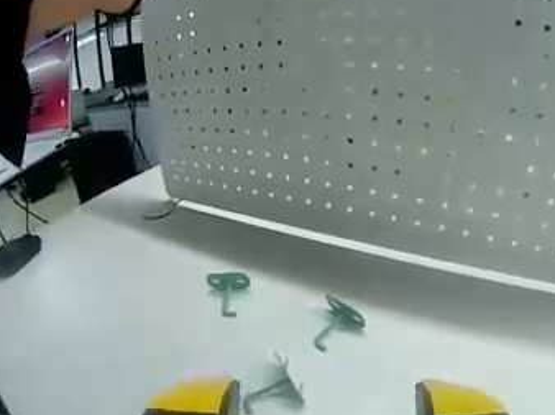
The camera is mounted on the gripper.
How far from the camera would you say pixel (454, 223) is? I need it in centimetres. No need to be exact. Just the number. 31
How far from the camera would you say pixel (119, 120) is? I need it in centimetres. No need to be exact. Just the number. 260
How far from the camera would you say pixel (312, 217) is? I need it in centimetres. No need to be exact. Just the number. 41
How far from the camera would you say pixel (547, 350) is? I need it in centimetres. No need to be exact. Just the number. 21
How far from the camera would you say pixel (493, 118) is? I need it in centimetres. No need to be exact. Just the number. 25
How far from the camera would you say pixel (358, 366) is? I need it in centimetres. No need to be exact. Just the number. 24
